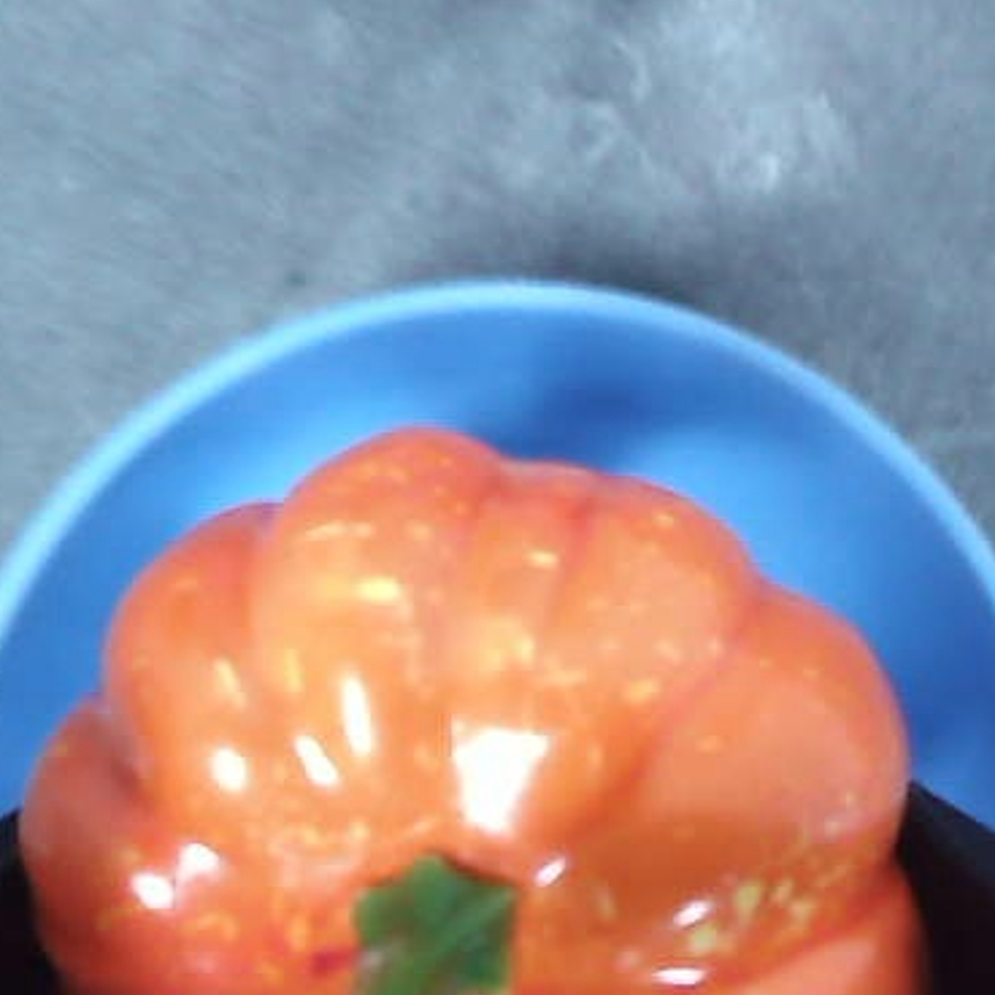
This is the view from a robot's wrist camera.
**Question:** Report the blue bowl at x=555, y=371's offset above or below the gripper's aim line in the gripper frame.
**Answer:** 3.3 centimeters up.

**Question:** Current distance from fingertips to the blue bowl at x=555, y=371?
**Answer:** 6.9 centimeters.

